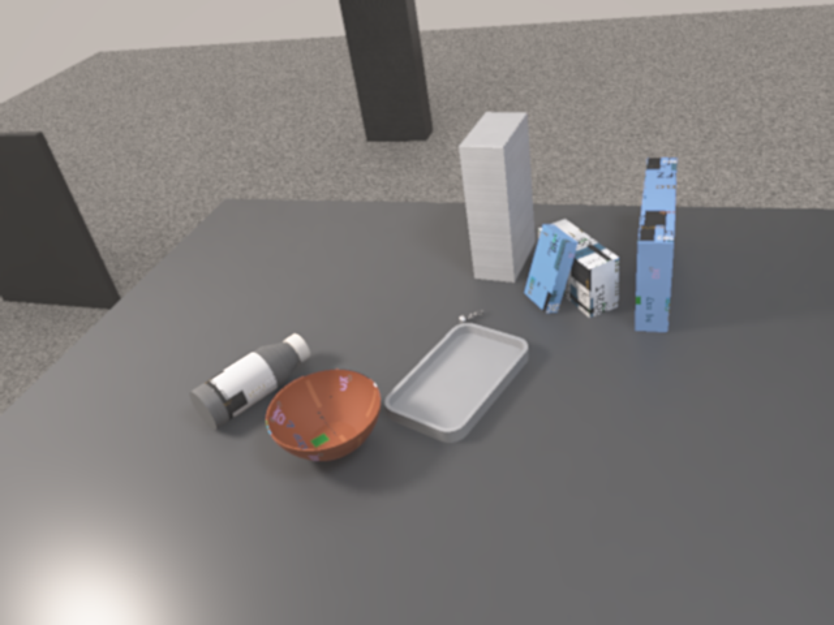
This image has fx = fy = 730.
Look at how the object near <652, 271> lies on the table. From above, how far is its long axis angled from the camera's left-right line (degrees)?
73 degrees.
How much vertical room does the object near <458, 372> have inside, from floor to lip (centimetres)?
1 centimeter.
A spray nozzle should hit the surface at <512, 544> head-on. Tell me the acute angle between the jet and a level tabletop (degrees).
90 degrees.
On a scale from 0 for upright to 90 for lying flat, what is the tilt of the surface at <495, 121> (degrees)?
90 degrees.
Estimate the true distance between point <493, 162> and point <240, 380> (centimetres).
34 centimeters.
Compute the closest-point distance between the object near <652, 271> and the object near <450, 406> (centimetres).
11 centimeters.
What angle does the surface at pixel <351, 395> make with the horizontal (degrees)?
54 degrees.
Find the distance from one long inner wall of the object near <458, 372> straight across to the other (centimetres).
8 centimeters.
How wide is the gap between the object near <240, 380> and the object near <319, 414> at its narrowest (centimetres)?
5 centimeters.
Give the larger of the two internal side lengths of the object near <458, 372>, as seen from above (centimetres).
14 centimeters.
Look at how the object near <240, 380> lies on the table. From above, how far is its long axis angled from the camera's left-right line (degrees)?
44 degrees.
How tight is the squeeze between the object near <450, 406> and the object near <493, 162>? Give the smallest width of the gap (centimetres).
10 centimeters.
